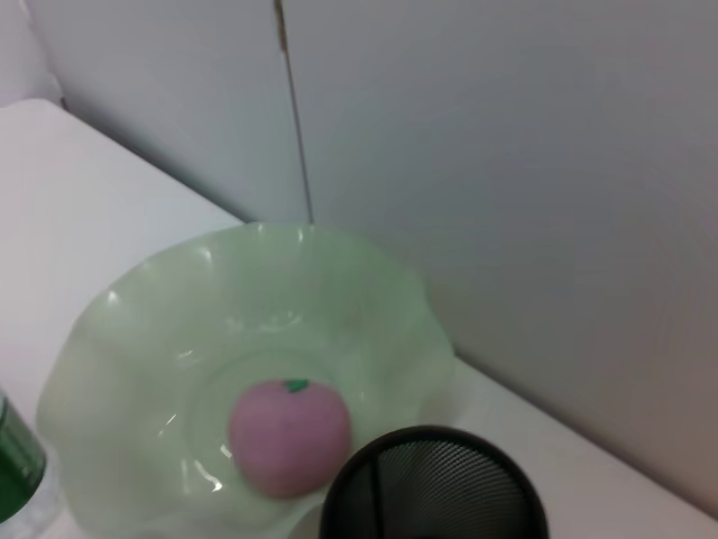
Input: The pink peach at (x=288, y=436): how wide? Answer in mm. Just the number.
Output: 64
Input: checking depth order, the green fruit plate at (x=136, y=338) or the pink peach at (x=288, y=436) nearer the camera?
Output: pink peach
